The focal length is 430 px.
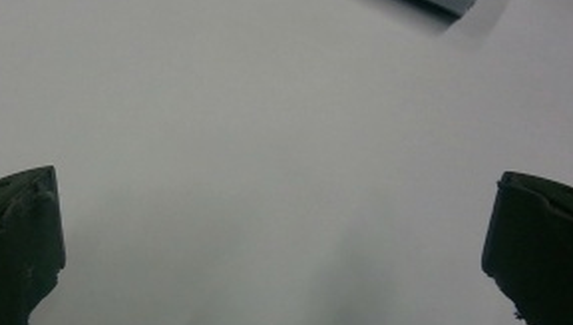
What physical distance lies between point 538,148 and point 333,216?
110 millimetres

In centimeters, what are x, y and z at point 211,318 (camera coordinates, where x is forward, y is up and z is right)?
(13.6, -5.0, -2.4)

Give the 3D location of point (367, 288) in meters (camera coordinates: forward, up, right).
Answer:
(0.153, -0.043, 0.027)

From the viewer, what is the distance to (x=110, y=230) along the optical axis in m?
0.148

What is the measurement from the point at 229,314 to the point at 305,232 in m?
0.042

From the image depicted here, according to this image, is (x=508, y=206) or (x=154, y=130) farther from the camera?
(x=154, y=130)

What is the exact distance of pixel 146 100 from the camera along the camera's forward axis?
18.9 centimetres

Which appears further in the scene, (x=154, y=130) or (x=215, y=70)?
(x=215, y=70)

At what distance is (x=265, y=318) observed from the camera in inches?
5.49

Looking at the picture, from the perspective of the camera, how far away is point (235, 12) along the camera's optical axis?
0.790ft

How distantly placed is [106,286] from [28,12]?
16.2cm

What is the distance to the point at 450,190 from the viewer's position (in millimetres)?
188

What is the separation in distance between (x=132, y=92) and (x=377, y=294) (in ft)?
0.434

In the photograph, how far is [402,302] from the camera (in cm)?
15.2

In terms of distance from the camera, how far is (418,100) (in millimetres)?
220

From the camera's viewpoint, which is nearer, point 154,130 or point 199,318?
point 199,318

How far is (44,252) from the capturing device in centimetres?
7.9

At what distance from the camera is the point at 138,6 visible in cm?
23.0

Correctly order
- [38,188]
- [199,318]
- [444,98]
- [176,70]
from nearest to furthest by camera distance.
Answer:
[38,188], [199,318], [176,70], [444,98]

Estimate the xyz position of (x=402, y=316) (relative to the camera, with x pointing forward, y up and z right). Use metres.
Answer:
(0.149, -0.051, 0.038)

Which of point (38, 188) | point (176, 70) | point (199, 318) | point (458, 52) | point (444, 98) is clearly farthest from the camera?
point (458, 52)

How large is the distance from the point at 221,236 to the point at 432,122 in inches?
4.59

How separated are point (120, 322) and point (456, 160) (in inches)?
6.00
